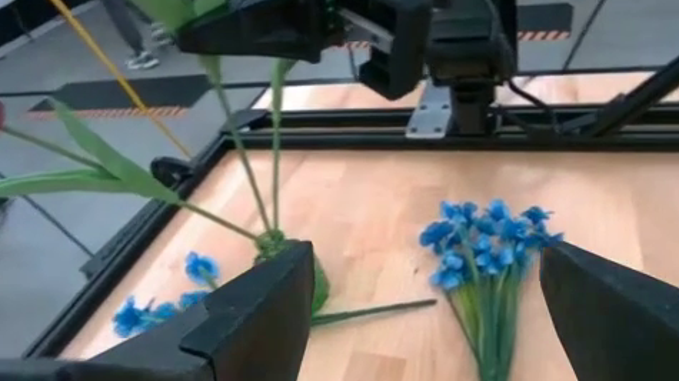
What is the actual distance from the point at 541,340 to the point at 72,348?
0.453 metres

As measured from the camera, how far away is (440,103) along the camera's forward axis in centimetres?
61.8

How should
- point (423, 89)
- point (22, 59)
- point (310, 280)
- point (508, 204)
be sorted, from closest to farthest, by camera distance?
point (310, 280) → point (508, 204) → point (423, 89) → point (22, 59)

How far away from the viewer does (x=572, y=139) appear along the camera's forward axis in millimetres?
514

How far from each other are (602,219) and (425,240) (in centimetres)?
17.7

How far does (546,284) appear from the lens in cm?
9.9

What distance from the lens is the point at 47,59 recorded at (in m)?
4.477

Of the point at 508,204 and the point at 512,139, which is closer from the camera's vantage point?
the point at 508,204

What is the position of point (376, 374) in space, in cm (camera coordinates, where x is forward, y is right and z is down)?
(37.9, 3.1, 15.2)

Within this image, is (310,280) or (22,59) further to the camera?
(22,59)

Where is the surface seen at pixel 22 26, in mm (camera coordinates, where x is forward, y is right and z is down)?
(4788, -3081, -1607)

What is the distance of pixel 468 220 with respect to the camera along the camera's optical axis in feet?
1.457

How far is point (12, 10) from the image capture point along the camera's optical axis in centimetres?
470.5

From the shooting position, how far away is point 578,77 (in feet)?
2.071

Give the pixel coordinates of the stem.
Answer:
[273,141]

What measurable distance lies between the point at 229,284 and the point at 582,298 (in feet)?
0.213

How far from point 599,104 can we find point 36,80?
15.033 feet

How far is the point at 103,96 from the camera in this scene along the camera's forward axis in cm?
344.0
